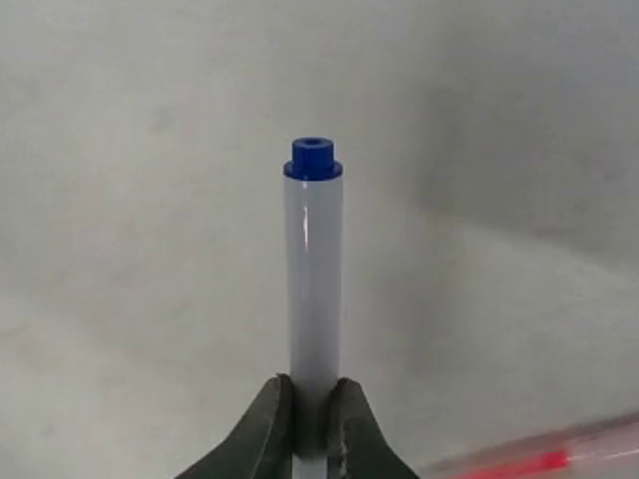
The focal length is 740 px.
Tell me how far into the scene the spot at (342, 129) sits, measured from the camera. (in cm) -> 18.4 cm
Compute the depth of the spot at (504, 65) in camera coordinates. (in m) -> 0.163 m
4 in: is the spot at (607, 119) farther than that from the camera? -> yep
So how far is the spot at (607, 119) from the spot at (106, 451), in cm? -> 20.9 cm
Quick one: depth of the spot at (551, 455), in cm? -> 19.6 cm
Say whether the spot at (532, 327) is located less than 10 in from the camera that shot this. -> yep
